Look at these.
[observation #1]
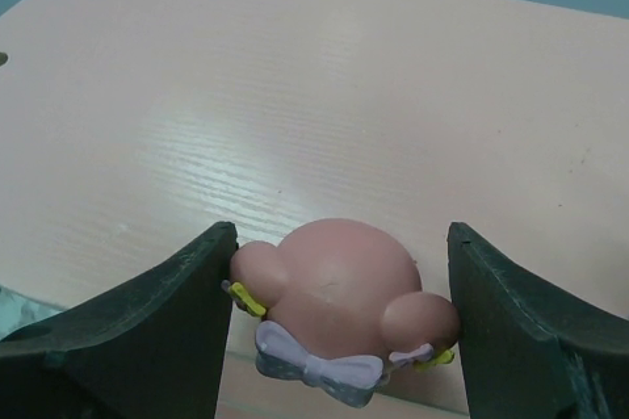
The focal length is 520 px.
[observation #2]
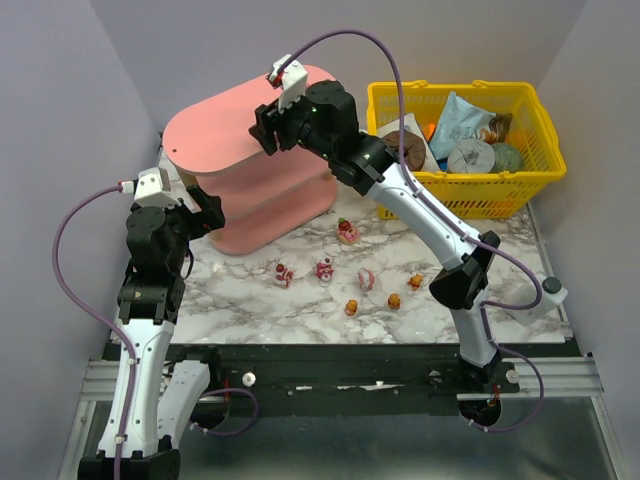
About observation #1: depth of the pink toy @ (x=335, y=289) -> 4.7 inches
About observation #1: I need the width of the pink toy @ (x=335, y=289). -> 1.7 inches
